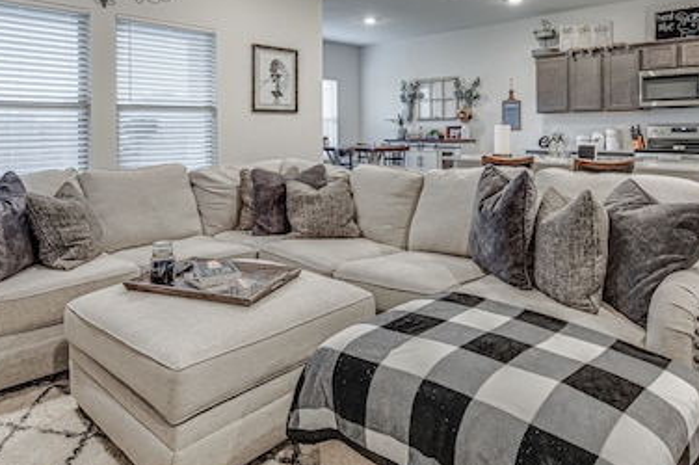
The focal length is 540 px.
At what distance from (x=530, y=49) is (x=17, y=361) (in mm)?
6964

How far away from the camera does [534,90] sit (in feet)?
23.6

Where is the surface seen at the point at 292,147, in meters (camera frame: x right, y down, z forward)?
(-0.58, -0.90, 5.51)

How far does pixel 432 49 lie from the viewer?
835cm

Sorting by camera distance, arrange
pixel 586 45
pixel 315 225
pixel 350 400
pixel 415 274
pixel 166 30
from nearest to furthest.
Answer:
1. pixel 350 400
2. pixel 415 274
3. pixel 315 225
4. pixel 166 30
5. pixel 586 45

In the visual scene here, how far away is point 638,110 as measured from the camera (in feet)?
20.6

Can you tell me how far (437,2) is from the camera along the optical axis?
6.30 m

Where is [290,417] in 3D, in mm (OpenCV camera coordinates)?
(-181, 571, 1765)

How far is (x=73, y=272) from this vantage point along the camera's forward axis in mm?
2754

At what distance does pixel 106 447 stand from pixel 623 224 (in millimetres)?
2185

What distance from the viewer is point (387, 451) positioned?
152cm

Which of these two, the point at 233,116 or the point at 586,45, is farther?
the point at 586,45

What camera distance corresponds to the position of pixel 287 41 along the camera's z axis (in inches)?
208

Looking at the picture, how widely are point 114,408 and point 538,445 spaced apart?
1.48 metres

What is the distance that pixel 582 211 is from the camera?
215 cm

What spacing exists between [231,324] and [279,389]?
1.00 ft

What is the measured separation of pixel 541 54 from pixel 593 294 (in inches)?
219

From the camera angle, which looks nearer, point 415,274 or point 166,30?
point 415,274

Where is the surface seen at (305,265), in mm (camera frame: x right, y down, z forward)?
(-243, 169, 3075)

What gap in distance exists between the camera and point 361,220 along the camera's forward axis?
11.6 feet

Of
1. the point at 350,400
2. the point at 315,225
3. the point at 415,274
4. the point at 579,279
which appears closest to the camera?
the point at 350,400

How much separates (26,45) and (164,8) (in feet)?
3.61

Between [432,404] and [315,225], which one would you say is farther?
[315,225]
